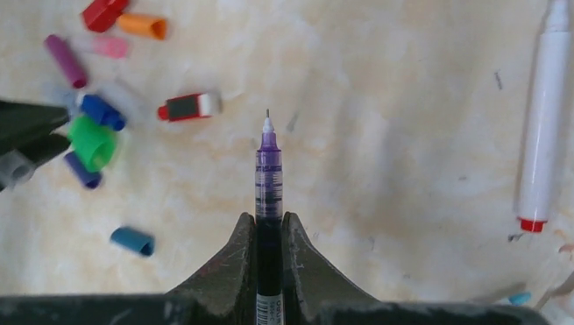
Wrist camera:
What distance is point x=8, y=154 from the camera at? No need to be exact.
18 centimeters
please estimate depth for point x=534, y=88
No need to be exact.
14 centimeters
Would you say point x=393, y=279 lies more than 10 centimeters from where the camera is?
yes
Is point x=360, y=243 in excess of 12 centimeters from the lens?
yes
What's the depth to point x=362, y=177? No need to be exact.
18 centimeters
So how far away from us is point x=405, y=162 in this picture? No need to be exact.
17 centimeters
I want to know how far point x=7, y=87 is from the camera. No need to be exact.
31 centimeters
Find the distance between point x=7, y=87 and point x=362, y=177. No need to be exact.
31 centimeters
